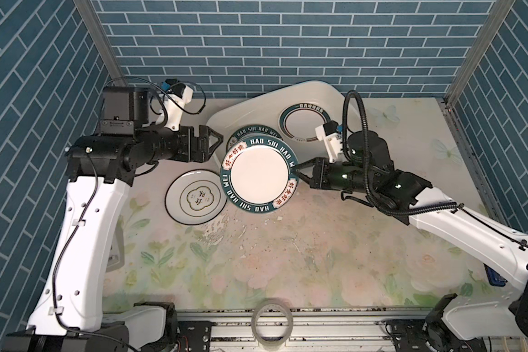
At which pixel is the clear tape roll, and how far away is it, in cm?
(267, 345), 72.3 cm
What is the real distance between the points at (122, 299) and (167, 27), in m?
0.77
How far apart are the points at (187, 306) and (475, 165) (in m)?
0.98
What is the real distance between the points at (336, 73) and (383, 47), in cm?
18.1
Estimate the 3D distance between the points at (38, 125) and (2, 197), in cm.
18.0
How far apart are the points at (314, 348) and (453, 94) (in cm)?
97.1
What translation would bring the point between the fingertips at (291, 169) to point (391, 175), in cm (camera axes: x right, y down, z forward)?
17.7, -0.7, -14.9
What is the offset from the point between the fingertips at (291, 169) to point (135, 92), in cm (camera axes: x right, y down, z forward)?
-25.0, -14.9, -24.7
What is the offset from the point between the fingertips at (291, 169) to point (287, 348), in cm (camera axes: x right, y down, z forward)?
-1.0, 39.3, -2.0
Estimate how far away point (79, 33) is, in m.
0.98
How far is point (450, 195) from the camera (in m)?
1.01
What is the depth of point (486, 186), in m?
1.07
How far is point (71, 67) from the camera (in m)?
0.93
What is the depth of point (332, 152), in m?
0.71
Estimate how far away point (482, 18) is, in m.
1.02
